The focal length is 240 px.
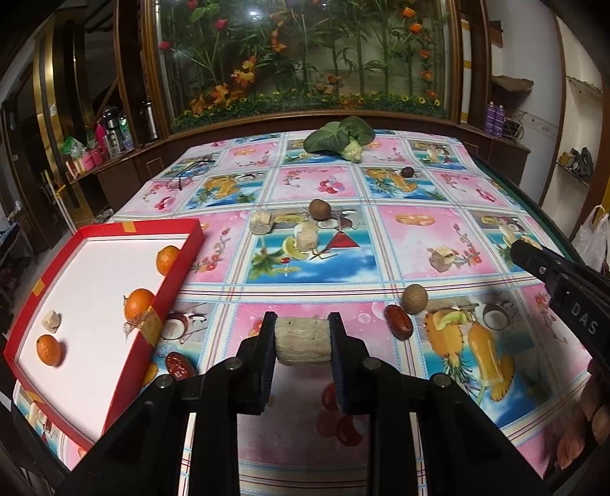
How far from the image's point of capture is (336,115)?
3.482 ft

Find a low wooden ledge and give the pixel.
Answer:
[102, 163]

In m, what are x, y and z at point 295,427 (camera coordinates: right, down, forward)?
(-0.004, 0.103, 0.116)

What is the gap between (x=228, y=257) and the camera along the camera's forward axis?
23.9 centimetres

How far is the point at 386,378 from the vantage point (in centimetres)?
6.8

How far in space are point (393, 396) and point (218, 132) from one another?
4.565 feet

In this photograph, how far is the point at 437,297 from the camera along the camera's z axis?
0.591 feet

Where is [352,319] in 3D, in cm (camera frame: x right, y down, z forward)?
(3.8, 4.7, 17.4)

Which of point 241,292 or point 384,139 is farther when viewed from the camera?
point 384,139

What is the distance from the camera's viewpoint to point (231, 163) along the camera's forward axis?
0.467 metres

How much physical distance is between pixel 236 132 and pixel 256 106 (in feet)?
0.646

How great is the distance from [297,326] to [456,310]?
0.486ft

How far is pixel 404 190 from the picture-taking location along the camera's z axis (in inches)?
12.74

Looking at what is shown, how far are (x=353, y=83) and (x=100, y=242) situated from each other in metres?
1.357

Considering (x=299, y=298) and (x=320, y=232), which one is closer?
(x=299, y=298)

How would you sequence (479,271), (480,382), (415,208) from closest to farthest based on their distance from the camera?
(480,382) < (479,271) < (415,208)

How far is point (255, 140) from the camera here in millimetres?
531

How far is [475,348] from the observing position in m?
0.137
